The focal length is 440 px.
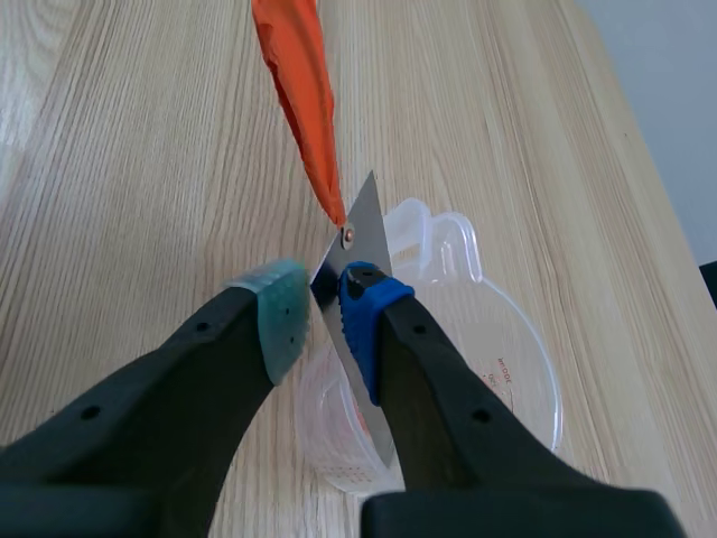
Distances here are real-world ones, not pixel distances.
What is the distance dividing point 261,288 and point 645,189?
0.498 metres

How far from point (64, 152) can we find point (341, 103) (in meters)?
0.176

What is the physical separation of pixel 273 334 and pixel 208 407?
0.027m

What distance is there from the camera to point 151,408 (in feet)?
0.211

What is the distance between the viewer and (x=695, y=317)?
40.2 cm

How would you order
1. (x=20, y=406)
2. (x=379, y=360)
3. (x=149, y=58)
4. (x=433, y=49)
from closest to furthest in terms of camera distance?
(x=379, y=360), (x=20, y=406), (x=149, y=58), (x=433, y=49)

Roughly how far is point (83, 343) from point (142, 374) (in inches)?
5.76

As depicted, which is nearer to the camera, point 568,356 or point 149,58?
point 149,58

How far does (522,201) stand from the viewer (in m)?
0.360

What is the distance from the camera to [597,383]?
0.309 m

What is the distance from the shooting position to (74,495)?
4.4 centimetres

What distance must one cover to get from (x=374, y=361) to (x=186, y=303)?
14.4 centimetres

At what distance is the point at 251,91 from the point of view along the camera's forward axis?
11.16 inches

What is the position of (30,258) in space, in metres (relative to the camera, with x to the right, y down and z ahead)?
(-0.147, -0.004, 0.190)

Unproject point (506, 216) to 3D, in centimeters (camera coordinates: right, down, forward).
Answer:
(11.0, -3.9, 34.2)

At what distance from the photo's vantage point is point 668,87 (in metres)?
0.755

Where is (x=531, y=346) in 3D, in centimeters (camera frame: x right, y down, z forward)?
(6.9, 3.3, 18.1)

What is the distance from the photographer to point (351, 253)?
123 mm

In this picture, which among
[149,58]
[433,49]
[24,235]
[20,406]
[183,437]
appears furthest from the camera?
[433,49]

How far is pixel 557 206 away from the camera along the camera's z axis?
378 millimetres

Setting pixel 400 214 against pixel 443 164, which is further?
pixel 443 164

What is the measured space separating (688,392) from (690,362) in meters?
0.032

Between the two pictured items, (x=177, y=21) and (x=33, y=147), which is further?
(x=177, y=21)
